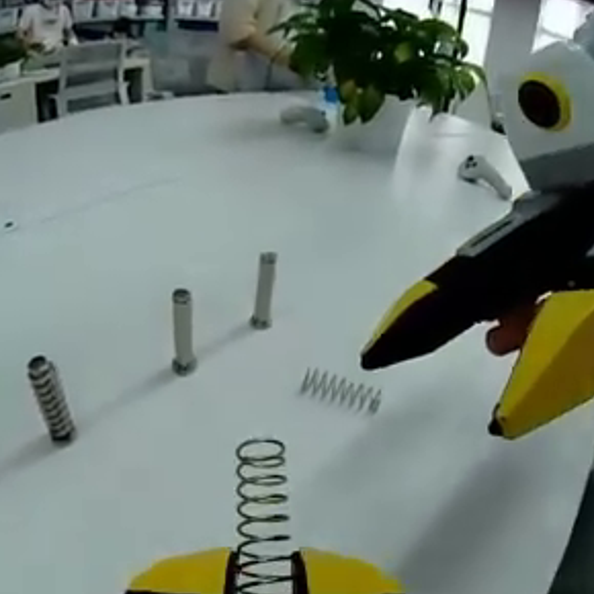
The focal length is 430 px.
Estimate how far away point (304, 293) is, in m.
0.37
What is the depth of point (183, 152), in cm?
65.5
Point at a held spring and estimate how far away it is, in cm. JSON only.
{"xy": [265, 494], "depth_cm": 22.1}
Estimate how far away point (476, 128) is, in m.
1.47
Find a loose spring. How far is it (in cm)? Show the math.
Position in the image: (343, 388)
Opposite edges: (302, 379), (380, 405)
Span in pixels = √((380 - 302)² + (405 - 379)²) = 82 px
Actual span ≈ 5.4 cm
Depth = focal length · actual span / span in pixels = 430 · 5.4 / 82 = 28.3 cm
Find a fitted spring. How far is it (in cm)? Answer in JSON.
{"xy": [52, 402], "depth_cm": 20.5}
